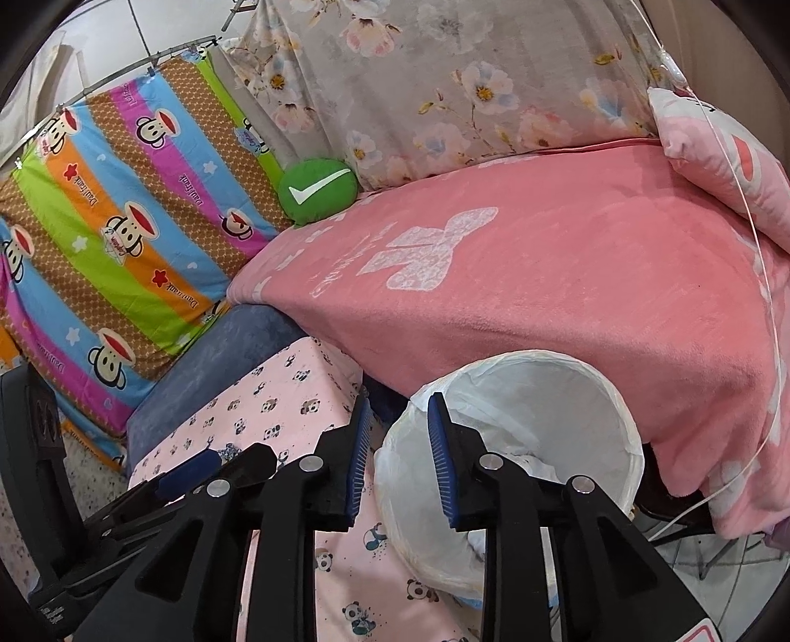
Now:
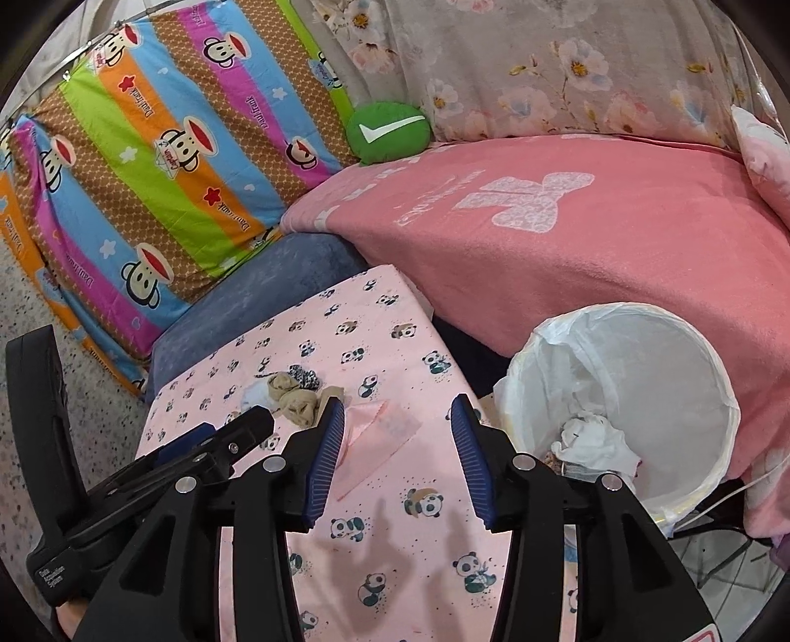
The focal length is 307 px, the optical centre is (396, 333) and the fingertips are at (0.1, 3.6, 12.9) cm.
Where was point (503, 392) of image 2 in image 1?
[376, 465]
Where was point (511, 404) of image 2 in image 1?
[381, 476]
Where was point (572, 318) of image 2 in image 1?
[448, 381]
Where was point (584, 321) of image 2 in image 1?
[465, 379]
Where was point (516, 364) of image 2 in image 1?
[390, 436]
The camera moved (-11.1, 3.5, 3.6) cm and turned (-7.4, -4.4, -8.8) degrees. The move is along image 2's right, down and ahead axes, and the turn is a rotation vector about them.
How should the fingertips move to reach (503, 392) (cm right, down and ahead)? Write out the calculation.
In image 1: (376, 465)
Lens distortion: too large to triangulate
Depth: about 26.2 cm
Right of the camera: about 9.7 cm
Down from the camera: about 5.4 cm
From the fingertips = (right, down, depth) - fingertips = (9.7, 5.4, 26.2) - (0.1, 3.6, 12.9) = (9.6, 1.8, 13.3) cm
Between the fingers? no
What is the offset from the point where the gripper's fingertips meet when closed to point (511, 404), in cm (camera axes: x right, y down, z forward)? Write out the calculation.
In image 1: (381, 476)
Lens distortion: too large to triangulate
Depth: about 25.0 cm
Right of the camera: about 10.0 cm
Down from the camera: about 6.2 cm
From the fingertips = (right, down, depth) - fingertips = (10.0, 6.2, 25.0) - (0.1, 3.6, 12.9) = (9.9, 2.6, 12.1) cm
Between the fingers? no
